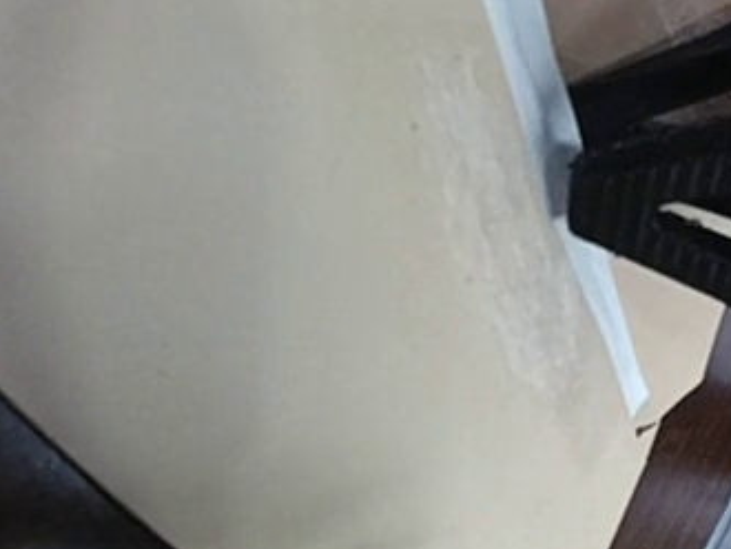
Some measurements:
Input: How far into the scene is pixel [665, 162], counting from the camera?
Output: 11.3 centimetres
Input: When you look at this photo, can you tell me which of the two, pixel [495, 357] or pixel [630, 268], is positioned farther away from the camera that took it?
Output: pixel [630, 268]
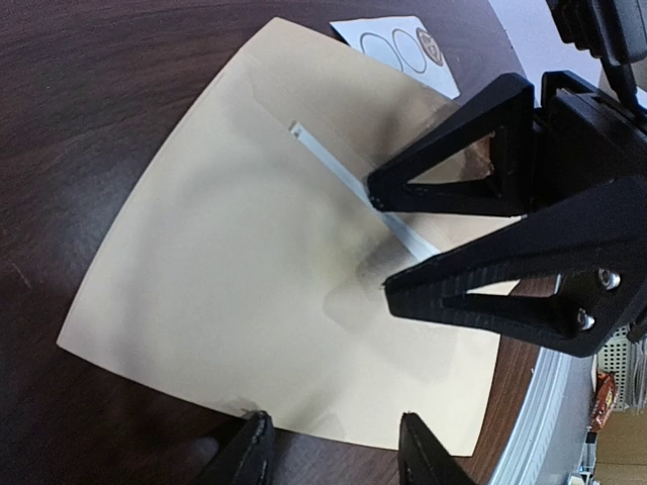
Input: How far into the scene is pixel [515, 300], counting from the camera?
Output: 10.1 centimetres
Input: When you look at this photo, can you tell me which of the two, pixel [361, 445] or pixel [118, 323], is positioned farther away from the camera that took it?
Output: pixel [361, 445]
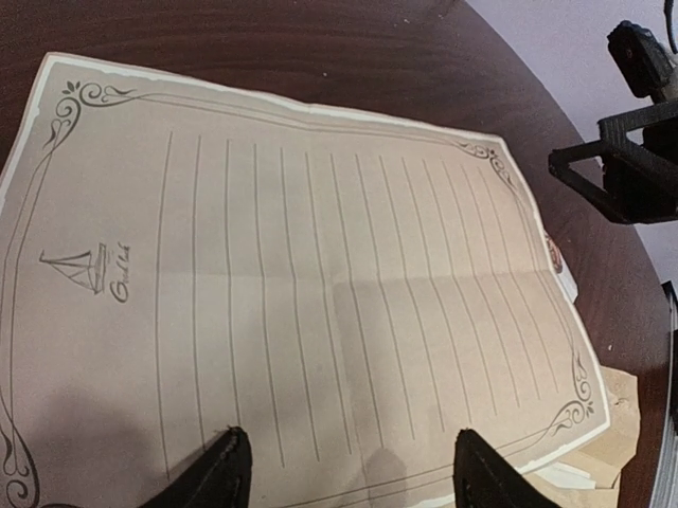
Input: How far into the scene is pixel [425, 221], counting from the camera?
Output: 16.3 centimetres
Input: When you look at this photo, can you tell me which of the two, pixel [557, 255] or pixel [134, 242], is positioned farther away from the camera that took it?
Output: pixel [557, 255]
